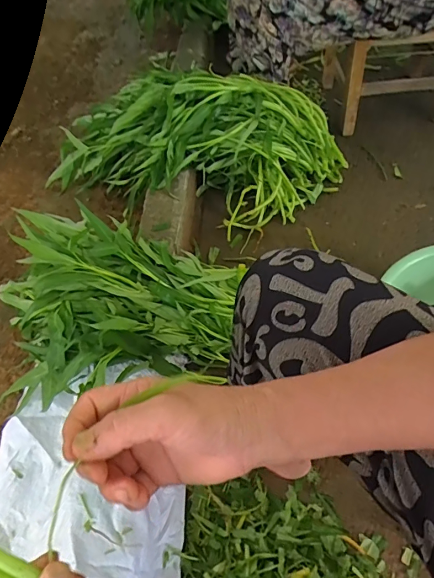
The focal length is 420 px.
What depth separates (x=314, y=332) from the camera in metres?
0.342

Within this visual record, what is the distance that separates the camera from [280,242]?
1056 mm

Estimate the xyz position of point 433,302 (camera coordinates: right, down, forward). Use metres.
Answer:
(0.442, 0.028, 0.858)

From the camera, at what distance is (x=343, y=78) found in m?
1.432

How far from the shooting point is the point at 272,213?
1067mm

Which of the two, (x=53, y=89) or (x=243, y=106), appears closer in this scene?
(x=243, y=106)

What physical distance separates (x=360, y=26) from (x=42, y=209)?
0.945 metres

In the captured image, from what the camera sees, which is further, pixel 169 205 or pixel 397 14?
pixel 397 14

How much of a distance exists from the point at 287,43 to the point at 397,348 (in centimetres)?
98.7

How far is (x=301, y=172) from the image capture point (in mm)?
1138

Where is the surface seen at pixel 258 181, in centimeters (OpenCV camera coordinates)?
(10.3, -26.9, 105.4)

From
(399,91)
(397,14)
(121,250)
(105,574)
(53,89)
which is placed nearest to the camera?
(105,574)

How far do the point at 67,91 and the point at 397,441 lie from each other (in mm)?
1622

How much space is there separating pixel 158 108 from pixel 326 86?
85.2cm

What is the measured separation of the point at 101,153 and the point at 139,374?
2.179 feet

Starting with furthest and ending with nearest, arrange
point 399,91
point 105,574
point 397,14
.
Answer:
point 399,91
point 397,14
point 105,574

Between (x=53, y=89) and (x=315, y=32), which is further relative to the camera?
(x=53, y=89)

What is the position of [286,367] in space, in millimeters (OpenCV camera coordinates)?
(59, 67, 360)

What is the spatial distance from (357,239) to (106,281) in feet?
2.082

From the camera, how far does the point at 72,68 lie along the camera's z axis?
5.361ft

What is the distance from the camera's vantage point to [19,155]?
1.284 meters

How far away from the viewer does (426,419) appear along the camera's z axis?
0.278 m

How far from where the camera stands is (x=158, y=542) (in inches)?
25.32
